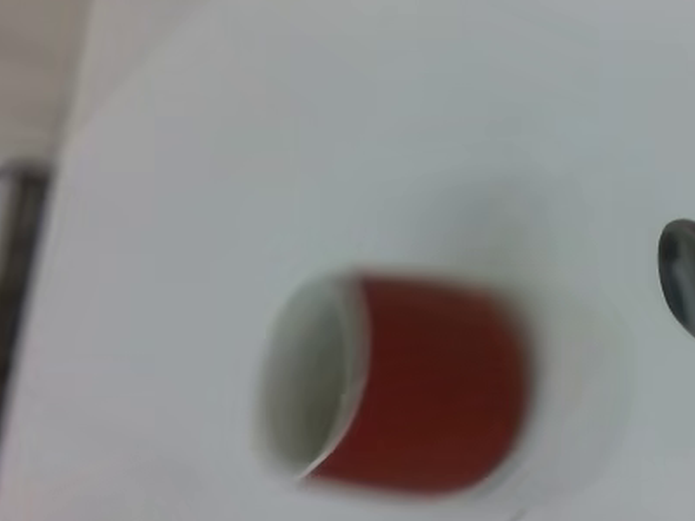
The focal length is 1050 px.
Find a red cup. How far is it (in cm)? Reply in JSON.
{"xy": [393, 389], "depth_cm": 39.2}
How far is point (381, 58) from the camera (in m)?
0.579
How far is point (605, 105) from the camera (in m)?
0.441
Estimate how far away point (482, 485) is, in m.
0.462
